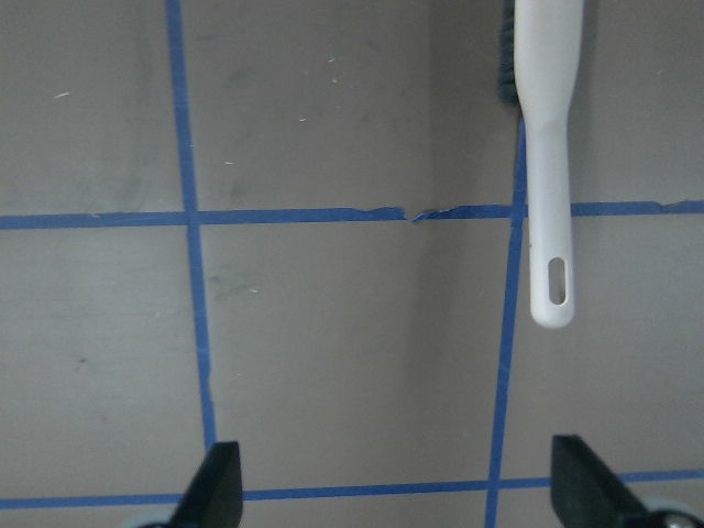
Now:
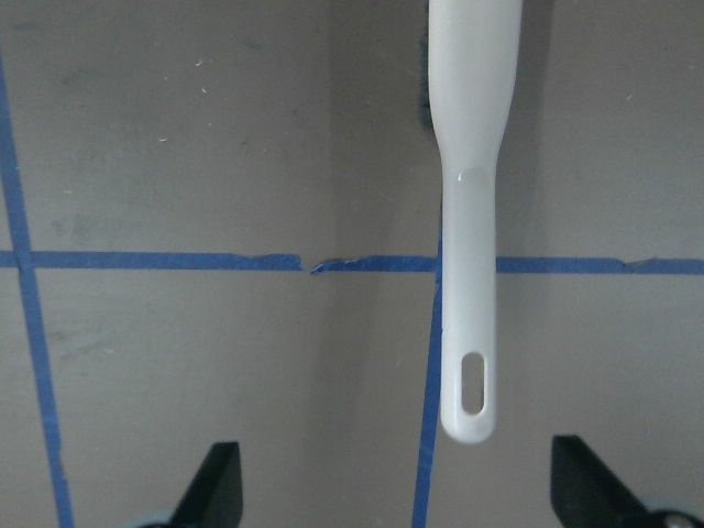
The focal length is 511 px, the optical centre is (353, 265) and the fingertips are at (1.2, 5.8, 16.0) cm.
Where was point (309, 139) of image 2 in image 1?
[413, 114]
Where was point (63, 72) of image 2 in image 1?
[230, 71]
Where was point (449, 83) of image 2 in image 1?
[532, 57]
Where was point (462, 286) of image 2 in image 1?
[546, 208]
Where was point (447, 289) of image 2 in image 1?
[534, 214]
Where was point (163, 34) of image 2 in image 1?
[305, 40]
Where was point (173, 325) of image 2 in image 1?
[303, 268]
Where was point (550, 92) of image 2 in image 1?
[598, 70]
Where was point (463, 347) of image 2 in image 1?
[548, 255]
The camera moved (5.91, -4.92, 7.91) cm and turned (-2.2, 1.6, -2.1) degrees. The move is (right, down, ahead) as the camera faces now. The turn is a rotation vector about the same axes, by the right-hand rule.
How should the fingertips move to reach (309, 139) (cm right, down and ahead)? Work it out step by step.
Match in image 1: (413, 114)
Lens distortion: small
Corrected for the turn = (413, 114) rotated by (2.2, -1.6, 2.1) degrees = (405, 95)
Parallax in x = 405 - 309 = 96 px
Pixels from centre = 405 - 353 = 52 px
Depth = (focal length × move right - pixels from centre × move ahead) / parallax = (511 × 5.91 - 52 × 7.91) / 96 = (3020.01 - 411.32) / 96 = 2608.69 / 96 = 27.2 cm
Right of the camera = (x - centre x) × depth / focal length = (309 - 353) × 27.2 / 511 = -2.3 cm
Down from the camera = (y - centre y) × depth / focal length = (139 - 265) × 27.2 / 511 = -6.7 cm
Offset = (right, down, depth) - fingertips = (-2.3, -6.7, 27.2) - (1.2, 5.8, 16.0) = (-3.5, -12.5, 11.2) cm
Between the fingers? no
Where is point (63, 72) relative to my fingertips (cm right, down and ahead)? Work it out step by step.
Match in image 1: (230, 71)
Lens distortion: small
Corrected for the turn = (230, 71) rotated by (2.2, -1.6, 2.1) degrees = (220, 42)
Parallax in x = 220 - 63 = 157 px
Pixels from centre = 220 - 353 = -133 px
Depth = (focal length × move right - pixels from centre × move ahead) / parallax = (511 × 5.91 - (-133) × 7.91) / 157 = (3020.01 - (-1052.03)) / 157 = 4072.04 / 157 = 25.9 cm
Right of the camera ≈ -14.8 cm
Down from the camera ≈ -9.9 cm
Offset = (right, down, depth) - fingertips = (-14.8, -9.9, 25.9) - (1.2, 5.8, 16.0) = (-16.0, -15.7, 9.9) cm
Between the fingers? no
